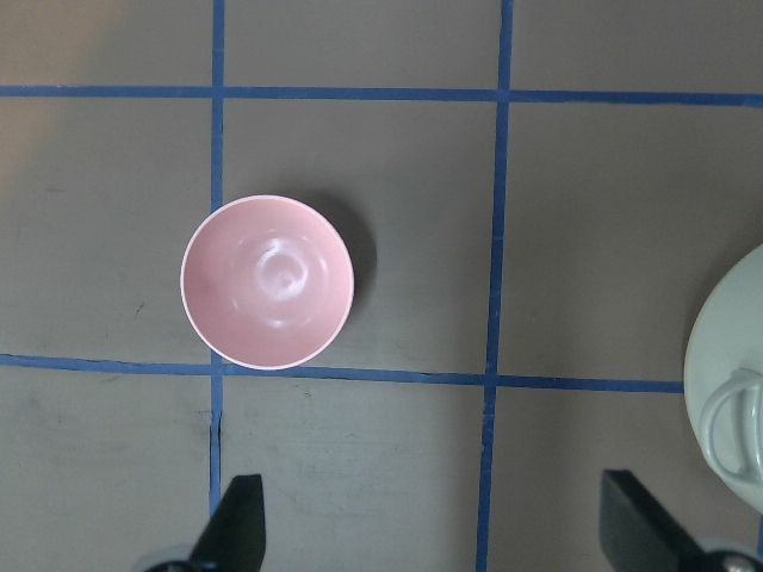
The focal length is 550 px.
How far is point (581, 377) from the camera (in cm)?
47.0
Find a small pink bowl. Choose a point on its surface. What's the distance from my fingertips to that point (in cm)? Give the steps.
Where the fingertips would meet: pixel (427, 486), depth ≈ 16.0 cm
Small pink bowl: pixel (266, 274), depth ≈ 47.0 cm
Ahead = object depth - fingertip depth = 47.0 - 16.0 = 31.0 cm
Right of the fingertips ≈ -11.3 cm
Down from the fingertips ≈ -6.9 cm
Distance = √(ahead² + right² + down²) = √(31.0² + (-11.3)² + (-6.9)²) = 33.7 cm
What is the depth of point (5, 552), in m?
0.517
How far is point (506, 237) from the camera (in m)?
0.465
